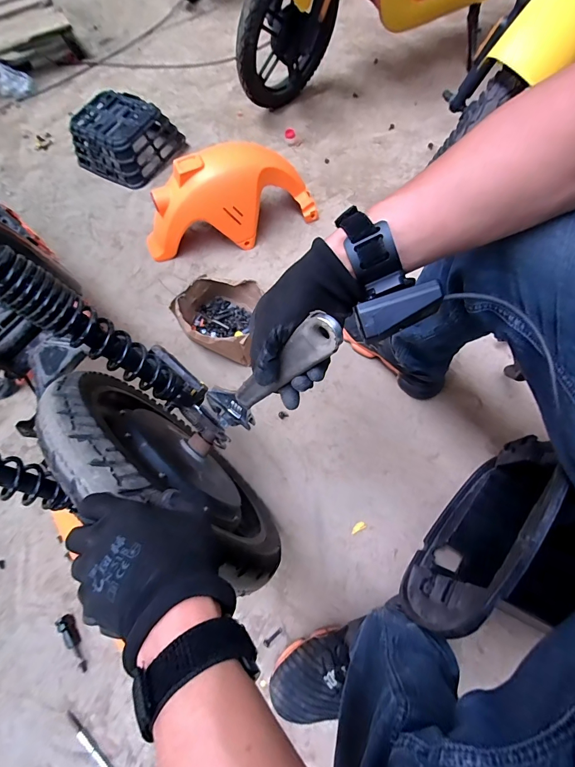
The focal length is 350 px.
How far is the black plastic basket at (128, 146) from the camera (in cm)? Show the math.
Opposite edges: (87, 103), (155, 176)
True span ≈ 31.7 cm
Span in the image = √((155 − 87)² + (176 − 103)²) = 100 px
Distance = focal length × true span ÷ span in the image = 350 × 31.7 ÷ 100 = 111.0 cm
